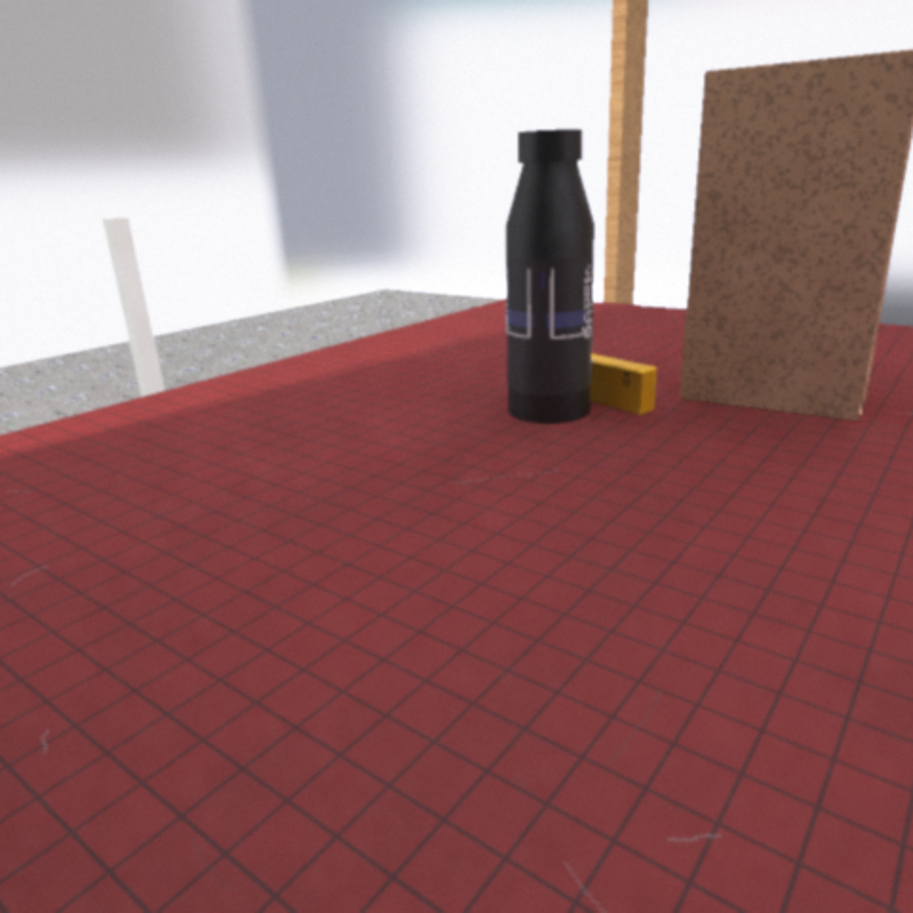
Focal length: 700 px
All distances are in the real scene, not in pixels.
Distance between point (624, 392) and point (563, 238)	8.7 centimetres
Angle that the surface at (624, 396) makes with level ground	90 degrees
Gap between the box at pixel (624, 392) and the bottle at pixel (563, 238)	0.4 centimetres
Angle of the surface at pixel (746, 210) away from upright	0 degrees
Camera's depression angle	22 degrees
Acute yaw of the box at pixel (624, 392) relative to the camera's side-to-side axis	51 degrees
